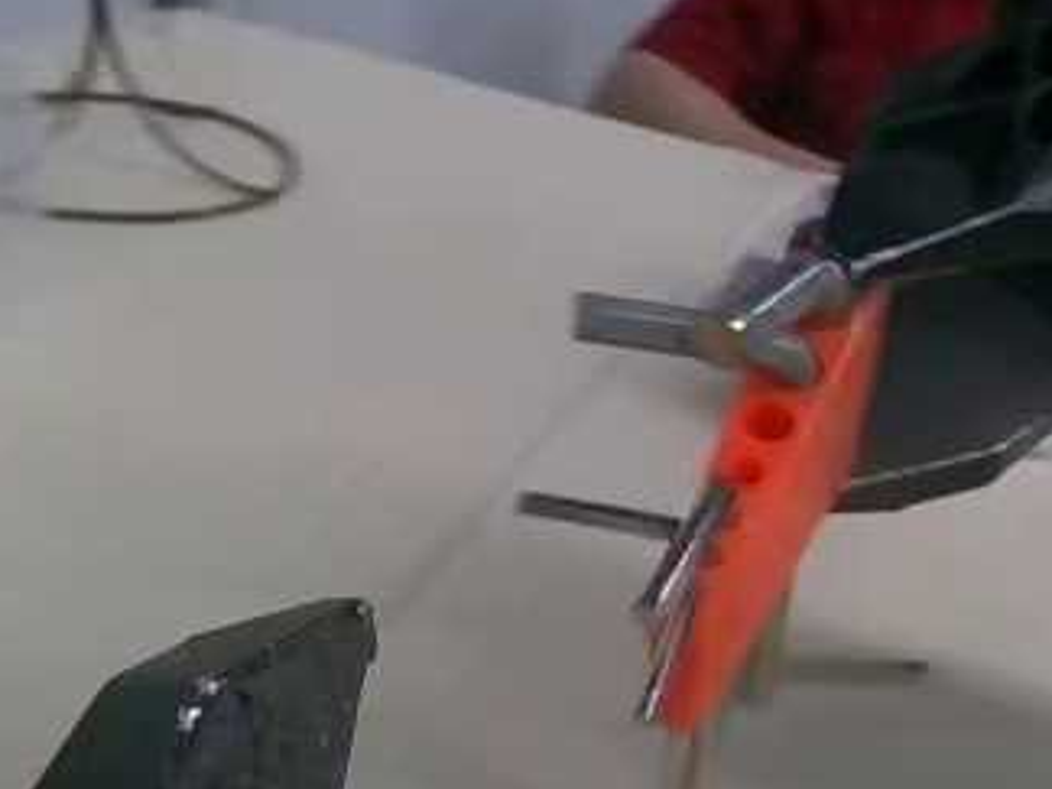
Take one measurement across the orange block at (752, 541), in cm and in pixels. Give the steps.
Actual span ≈ 3.8 cm
Opposite edges: (681, 731), (837, 318)
Span in the image = √((837 - 681)² + (731 - 318)²) = 441 px
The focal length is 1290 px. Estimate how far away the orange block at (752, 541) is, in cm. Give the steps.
Distance from the camera = focal length · actual span / span in the image = 1290 · 3.8 / 441 = 11.1 cm
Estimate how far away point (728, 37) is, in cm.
101.8
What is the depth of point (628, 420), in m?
0.421
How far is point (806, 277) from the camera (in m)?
0.109
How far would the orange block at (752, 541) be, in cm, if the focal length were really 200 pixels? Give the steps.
Distance from the camera = focal length · actual span / span in the image = 200 · 3.8 / 441 = 1.7 cm
